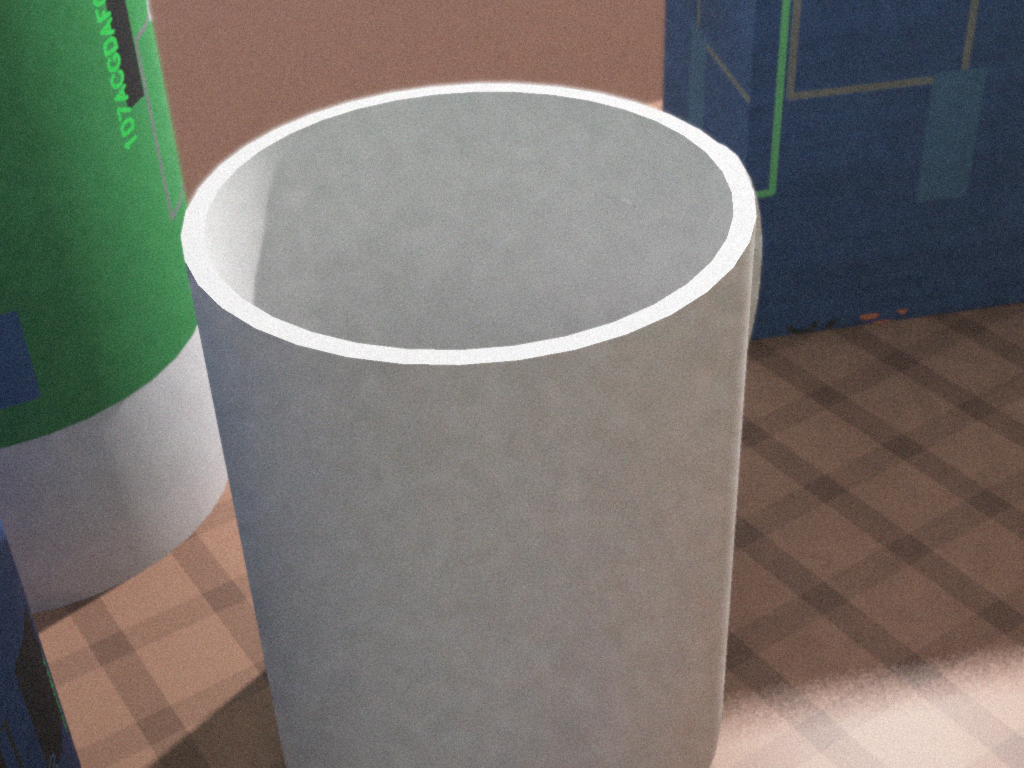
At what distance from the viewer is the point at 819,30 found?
0.988 ft

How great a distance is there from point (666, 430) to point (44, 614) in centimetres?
15.1

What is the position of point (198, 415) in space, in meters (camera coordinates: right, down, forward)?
(-0.063, 0.006, 0.291)

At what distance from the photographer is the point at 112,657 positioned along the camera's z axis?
269 mm

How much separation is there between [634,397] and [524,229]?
0.235ft

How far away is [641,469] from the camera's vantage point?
18.4 centimetres

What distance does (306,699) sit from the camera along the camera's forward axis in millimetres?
217

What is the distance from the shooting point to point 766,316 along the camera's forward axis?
1.120 ft

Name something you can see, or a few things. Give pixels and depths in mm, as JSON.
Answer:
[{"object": "mug", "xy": [484, 475], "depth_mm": 176}]

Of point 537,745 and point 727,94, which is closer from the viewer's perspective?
point 537,745

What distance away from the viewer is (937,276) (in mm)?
344

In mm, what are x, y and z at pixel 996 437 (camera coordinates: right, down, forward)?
(105, 12, 312)

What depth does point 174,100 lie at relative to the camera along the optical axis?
259.7cm

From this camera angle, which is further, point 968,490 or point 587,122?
point 968,490

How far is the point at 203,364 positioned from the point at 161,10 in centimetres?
285.5

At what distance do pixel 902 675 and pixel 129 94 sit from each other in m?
0.17

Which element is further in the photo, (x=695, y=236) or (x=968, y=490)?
(x=968, y=490)

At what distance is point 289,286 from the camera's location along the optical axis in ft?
0.75
